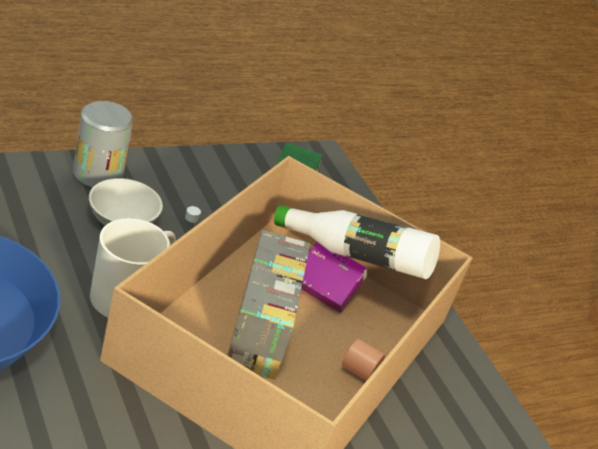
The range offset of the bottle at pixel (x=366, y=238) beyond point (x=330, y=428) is 27 cm.
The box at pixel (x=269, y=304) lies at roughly 130 cm from the camera.
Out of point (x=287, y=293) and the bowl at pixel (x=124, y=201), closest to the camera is point (x=287, y=293).
